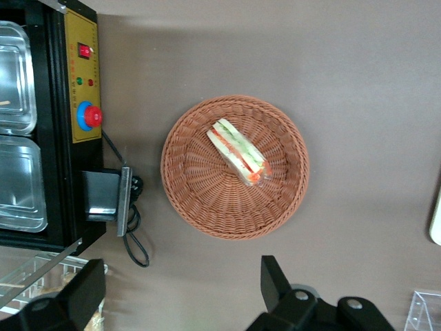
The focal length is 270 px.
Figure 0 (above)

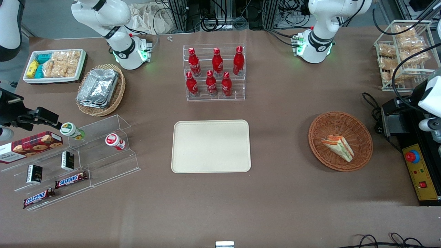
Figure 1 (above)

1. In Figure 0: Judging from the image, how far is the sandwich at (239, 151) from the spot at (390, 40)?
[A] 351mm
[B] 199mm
A
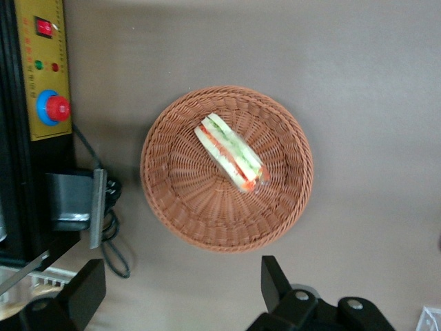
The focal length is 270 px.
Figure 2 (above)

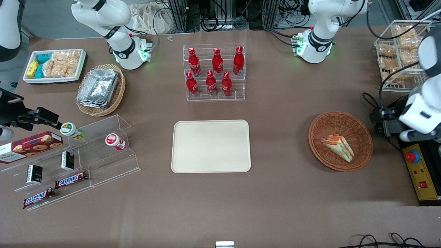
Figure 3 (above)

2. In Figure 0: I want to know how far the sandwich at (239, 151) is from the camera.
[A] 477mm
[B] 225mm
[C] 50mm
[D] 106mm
A
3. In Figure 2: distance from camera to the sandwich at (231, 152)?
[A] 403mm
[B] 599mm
A
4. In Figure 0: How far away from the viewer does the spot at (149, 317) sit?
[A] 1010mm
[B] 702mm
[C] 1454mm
B
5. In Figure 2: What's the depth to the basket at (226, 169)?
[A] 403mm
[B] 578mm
A
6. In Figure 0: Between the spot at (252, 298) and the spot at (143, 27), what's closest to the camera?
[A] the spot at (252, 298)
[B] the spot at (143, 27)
B
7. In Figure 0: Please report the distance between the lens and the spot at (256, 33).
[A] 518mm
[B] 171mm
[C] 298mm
A
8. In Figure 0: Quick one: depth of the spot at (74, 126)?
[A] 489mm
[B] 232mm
A
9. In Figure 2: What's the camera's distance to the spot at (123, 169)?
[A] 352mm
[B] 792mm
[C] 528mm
C
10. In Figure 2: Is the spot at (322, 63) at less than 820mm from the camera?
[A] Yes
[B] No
A
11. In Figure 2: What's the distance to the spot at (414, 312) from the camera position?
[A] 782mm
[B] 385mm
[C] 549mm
C
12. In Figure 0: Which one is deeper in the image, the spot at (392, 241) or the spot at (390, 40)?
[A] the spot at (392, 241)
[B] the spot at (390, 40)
A
